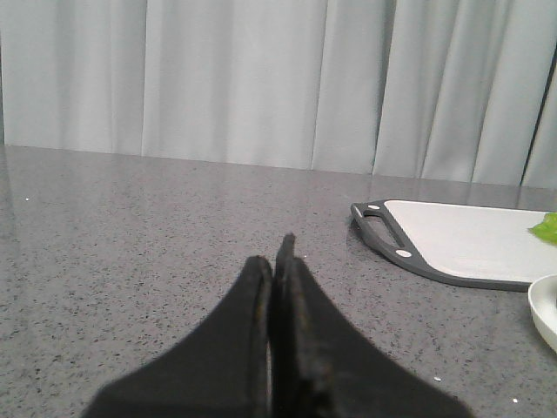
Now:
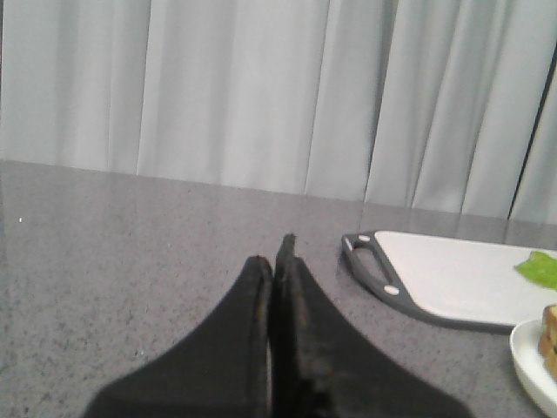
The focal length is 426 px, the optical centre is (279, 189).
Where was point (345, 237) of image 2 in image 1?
[354, 206]
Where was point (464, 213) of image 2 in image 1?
[475, 182]
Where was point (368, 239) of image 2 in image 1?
[378, 207]
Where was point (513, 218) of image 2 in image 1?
[525, 185]
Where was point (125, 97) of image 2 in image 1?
[126, 76]
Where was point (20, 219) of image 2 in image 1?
[26, 199]
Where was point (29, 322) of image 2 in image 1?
[38, 291]
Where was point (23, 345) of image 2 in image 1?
[32, 312]
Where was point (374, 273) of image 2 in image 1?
[385, 238]
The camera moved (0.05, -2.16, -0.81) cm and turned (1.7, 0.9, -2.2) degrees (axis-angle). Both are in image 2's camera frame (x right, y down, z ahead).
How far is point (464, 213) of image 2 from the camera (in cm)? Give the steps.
Match in image 1: (475, 182)
Lens distortion: small
Corrected for the turn = (475, 182) rotated by (-1.7, -0.9, 2.2) degrees = (467, 202)
Parallax in y = 202 - 213 = -11 px
Pixels from centre = 202 - 189 = 13 px
Depth = (focal length · move down - pixels from centre · move ahead) / parallax = (426 · (-2.16) - 13 · (-0.81)) / (-11) = (-920.16 - (-10.53)) / (-11) = -909.63 / (-11) = 82.7 cm
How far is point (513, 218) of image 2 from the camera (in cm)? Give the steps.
Match in image 1: (525, 185)
Lens distortion: small
Corrected for the turn = (525, 185) rotated by (-1.7, -0.9, 2.2) degrees = (516, 207)
Parallax in y = 207 - 218 = -11 px
Pixels from centre = 207 - 189 = 18 px
Depth = (focal length · move down - pixels from centre · move ahead) / parallax = (426 · (-2.16) - 18 · (-0.81)) / (-11) = (-920.16 - (-14.58)) / (-11) = -905.58 / (-11) = 82.3 cm
